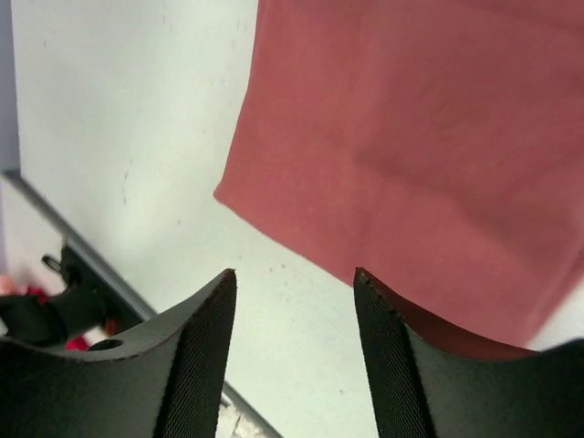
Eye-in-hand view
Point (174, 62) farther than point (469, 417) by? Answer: 25.3 cm
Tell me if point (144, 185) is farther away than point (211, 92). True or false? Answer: True
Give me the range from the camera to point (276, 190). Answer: 27.5 cm
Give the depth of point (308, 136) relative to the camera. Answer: 24.4 cm
